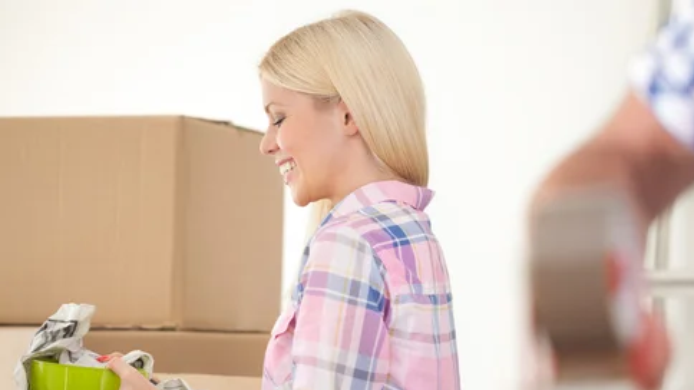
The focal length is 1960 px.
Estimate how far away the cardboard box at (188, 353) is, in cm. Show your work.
Opposite edges: (86, 346), (264, 353)
Real size ≈ 25.2 cm
Apparent size = √((264 − 86)² + (353 − 346)²) = 178 px
Depth = focal length × real size ÷ apparent size = 1960 × 25.2 ÷ 178 = 277.5 cm
